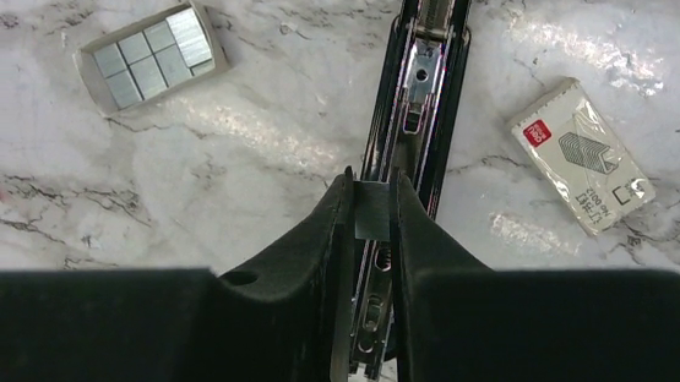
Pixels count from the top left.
Compared with the fingertips, the small white box @ (560, 131) sits off to the side by 7 centimeters right.
Along the camera's viewing axis, the small white box @ (560, 131) is 18 centimeters out.
